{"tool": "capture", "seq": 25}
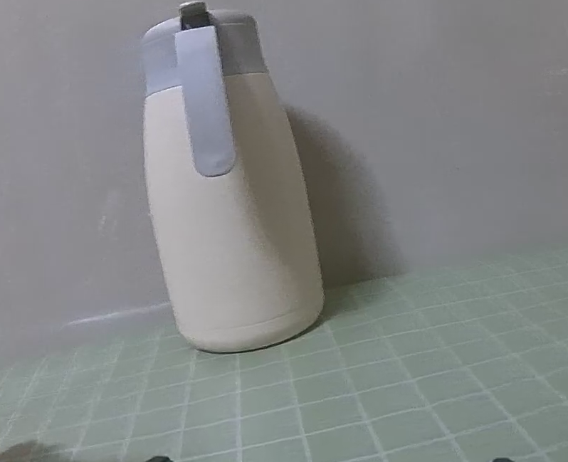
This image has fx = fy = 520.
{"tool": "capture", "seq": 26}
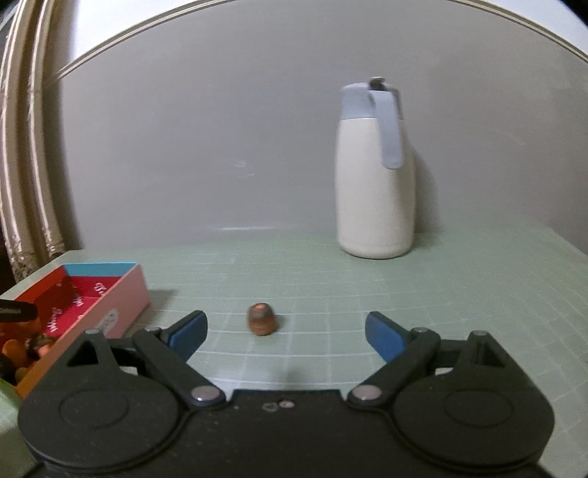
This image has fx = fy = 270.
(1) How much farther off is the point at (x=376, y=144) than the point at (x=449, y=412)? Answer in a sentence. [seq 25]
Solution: Subtracting the depth of the point at (x=449, y=412) from that of the point at (x=376, y=144) gives 247 millimetres.
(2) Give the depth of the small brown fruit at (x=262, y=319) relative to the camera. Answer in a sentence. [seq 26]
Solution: The depth of the small brown fruit at (x=262, y=319) is 263 millimetres.
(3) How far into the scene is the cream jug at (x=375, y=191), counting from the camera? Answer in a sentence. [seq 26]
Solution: From where the picture was taken, the cream jug at (x=375, y=191) is about 369 millimetres away.
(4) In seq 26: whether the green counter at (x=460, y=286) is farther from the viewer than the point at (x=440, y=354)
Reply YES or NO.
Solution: YES
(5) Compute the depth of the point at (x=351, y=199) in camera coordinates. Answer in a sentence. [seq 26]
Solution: The z-distance from the camera to the point at (x=351, y=199) is 395 millimetres.
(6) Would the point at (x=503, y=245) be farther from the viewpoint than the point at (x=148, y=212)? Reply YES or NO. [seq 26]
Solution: NO
